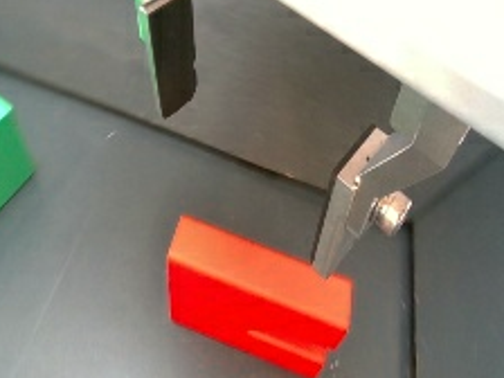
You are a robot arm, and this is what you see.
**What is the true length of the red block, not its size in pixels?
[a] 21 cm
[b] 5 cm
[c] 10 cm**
[c]

